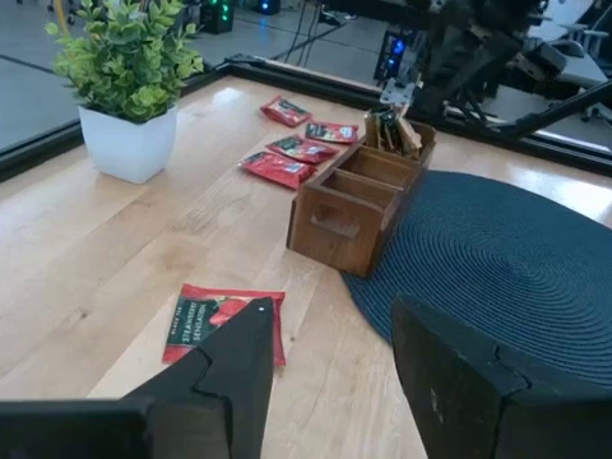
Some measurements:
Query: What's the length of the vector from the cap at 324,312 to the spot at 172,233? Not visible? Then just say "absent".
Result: absent
